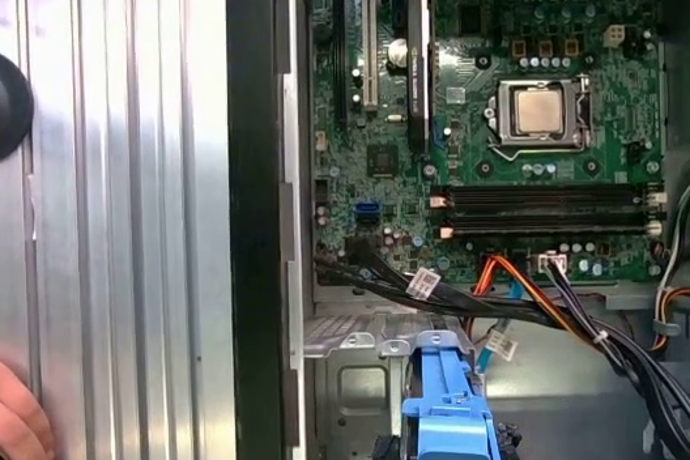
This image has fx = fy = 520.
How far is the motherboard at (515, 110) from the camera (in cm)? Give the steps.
True span ~ 24.3 cm
Edges: (312, 110), (659, 110)
Span in the image = 659 - 312 = 347 px
Distance = focal length * true span / span in the image = 520 * 24.3 / 347 = 36.4 cm
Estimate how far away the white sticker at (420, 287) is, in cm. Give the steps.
True span ~ 1.9 cm
Edges: (414, 298), (431, 270)
Span in the image = sqrt((431 - 414)**2 + (298 - 270)**2) = 33 px
Distance = focal length * true span / span in the image = 520 * 1.9 / 33 = 29.9 cm
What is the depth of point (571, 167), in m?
0.361
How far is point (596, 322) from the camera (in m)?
0.313
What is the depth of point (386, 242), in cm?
35.8
